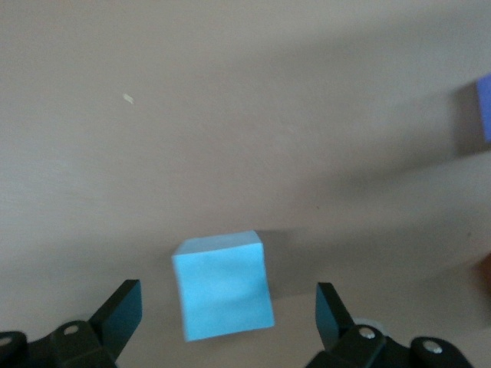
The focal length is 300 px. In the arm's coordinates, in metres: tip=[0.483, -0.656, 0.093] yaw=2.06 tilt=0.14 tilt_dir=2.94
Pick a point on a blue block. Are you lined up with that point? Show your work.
Blue block: pixel (220, 268)
Going straight down, the gripper lands at: (228, 289)
Gap right in the picture ≈ -0.004 m
Gap up in the picture ≈ 0.014 m
Picture right, in the arm's axes = (cos(yaw), sin(yaw)) = (cos(2.06), sin(2.06)) = (-0.470, 0.883)
Picture up, in the arm's axes = (-sin(yaw), cos(yaw)) = (-0.883, -0.470)
Move = gap right × picture right + gap up × picture up = -0.004 × (-0.470, 0.883) + 0.014 × (-0.883, -0.470) = (-0.010, -0.010) m
Target = tip + move = (0.483, -0.656) + (-0.010, -0.010) = (0.473, -0.666) m
Distance to move = √((-0.010)² + (-0.010)²) = 0.014 m
Lined up (within 0.02 m)? 0.014 < 0.02, so yes
